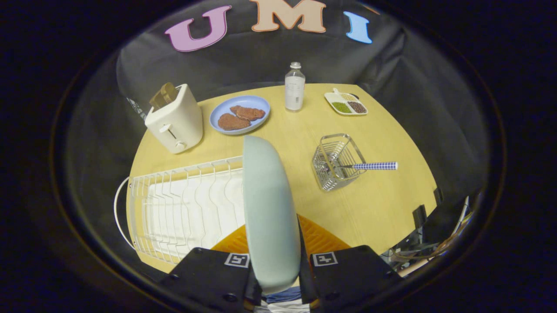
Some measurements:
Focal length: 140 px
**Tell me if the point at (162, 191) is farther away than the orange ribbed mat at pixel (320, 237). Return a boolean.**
true

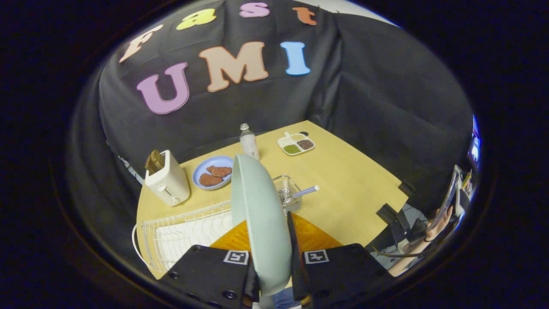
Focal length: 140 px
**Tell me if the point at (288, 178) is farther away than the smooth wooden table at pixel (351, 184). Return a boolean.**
false

